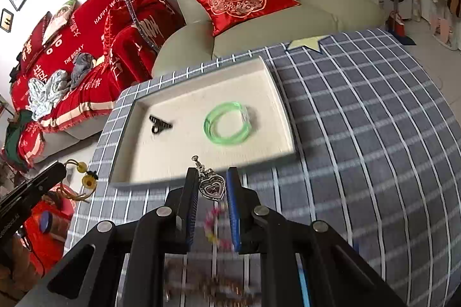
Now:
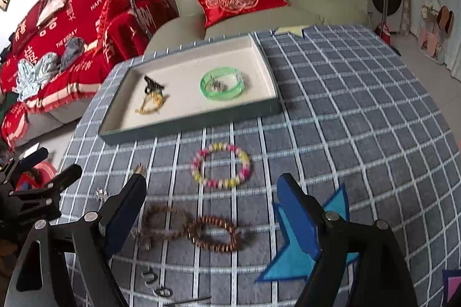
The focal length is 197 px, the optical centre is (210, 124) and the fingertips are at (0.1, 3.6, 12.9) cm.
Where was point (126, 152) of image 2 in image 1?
[139, 201]
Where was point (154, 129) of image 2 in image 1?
[164, 183]
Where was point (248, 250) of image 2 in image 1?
[258, 306]
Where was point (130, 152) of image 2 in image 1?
[143, 202]
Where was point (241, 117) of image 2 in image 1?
[253, 169]
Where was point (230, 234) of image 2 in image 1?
[242, 294]
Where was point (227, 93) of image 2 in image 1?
[233, 138]
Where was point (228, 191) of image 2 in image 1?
[241, 254]
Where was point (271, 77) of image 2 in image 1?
[286, 114]
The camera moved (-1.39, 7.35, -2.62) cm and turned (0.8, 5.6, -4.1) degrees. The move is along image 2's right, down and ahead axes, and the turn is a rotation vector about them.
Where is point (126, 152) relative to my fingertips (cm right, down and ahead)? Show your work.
Match in image 1: (139, 201)
Lens distortion: too large to triangulate
Estimated depth ≈ 29.5 cm
Right of the camera ≈ -13.6 cm
Down from the camera ≈ 4.5 cm
Offset = (right, down, depth) - fingertips = (-13.6, 4.5, 29.5) - (0.1, 3.6, 12.9) = (-13.7, 0.9, 16.6) cm
Between the fingers? no
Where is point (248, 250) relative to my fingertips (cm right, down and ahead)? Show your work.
Match in image 1: (258, 306)
Lens distortion: too large to triangulate
Estimated depth ≈ 16.2 cm
Right of the camera ≈ 3.8 cm
Down from the camera ≈ 12.4 cm
Offset = (right, down, depth) - fingertips = (3.8, 12.4, 16.2) - (0.1, 3.6, 12.9) = (3.7, 8.8, 3.3) cm
Between the fingers? no
